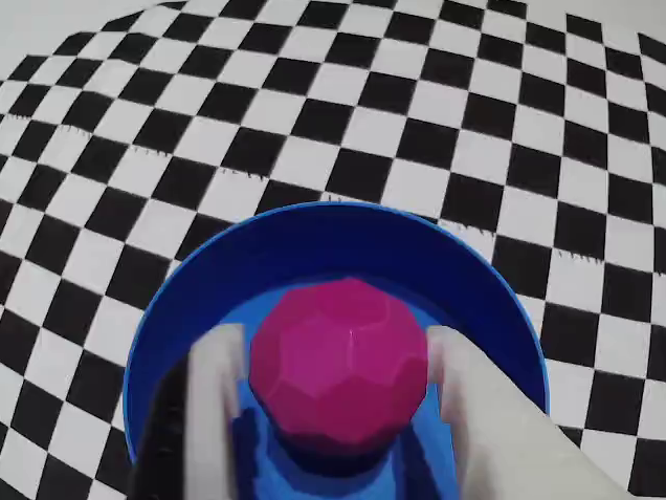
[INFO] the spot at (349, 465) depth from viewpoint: 152 millimetres
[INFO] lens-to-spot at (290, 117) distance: 210 millimetres
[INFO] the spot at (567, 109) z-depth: 210 millimetres
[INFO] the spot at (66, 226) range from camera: 190 millimetres
